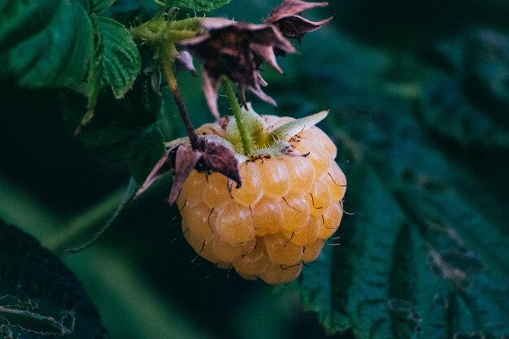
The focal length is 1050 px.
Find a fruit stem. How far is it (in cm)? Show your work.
Pixel: (178, 97)
Opposite edges: (163, 50), (196, 149)
Apparent size = √((196 − 163)² + (149 − 50)²) = 104 px
True size ≈ 1.1 cm
Distance = focal length × true size / apparent size = 1050 × 1.1 / 104 = 11.1 cm
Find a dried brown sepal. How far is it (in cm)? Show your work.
Pixel: (236, 55)
Opposite edges: (180, 45), (293, 46)
Apparent size = √((293 − 180)² + (46 − 45)²) = 113 px
True size ≈ 1.1 cm
Distance = focal length × true size / apparent size = 1050 × 1.1 / 113 = 10.2 cm
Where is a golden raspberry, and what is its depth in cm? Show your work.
Pixel: (267, 205)
Opposite edges: (195, 250), (335, 156)
Apparent size = √((335 − 195)² + (250 − 156)²) = 169 px
True size ≈ 2.0 cm
Distance = focal length × true size / apparent size = 1050 × 2.0 / 169 = 12.4 cm
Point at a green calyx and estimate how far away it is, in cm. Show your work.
Pixel: (267, 135)
Opposite edges: (227, 139), (326, 115)
Apparent size = √((326 − 227)² + (139 − 115)²) = 102 px
True size ≈ 1.2 cm
Distance = focal length × true size / apparent size = 1050 × 1.2 / 102 = 12.4 cm
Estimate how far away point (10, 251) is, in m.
0.132
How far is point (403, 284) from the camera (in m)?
0.162
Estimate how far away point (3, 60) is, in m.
0.107
